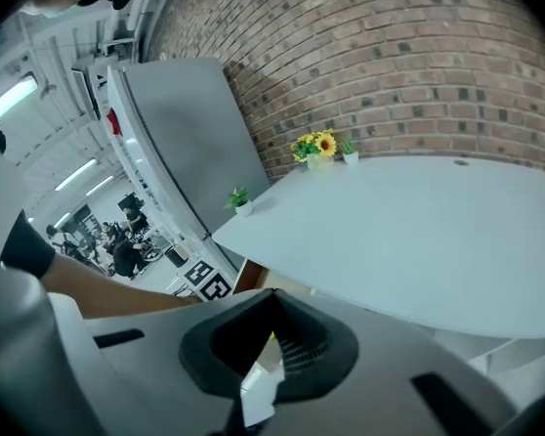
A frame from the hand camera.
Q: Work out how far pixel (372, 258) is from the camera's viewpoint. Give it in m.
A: Looks like 0.203m.
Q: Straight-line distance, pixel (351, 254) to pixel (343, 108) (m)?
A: Roughly 0.588m in a straight line.
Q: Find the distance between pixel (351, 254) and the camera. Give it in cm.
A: It's roughly 22.7cm from the lens.
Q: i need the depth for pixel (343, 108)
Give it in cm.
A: Looks like 48.4cm.
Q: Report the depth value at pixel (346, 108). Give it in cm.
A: 47.7cm, roughly.
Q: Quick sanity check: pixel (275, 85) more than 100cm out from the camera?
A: no
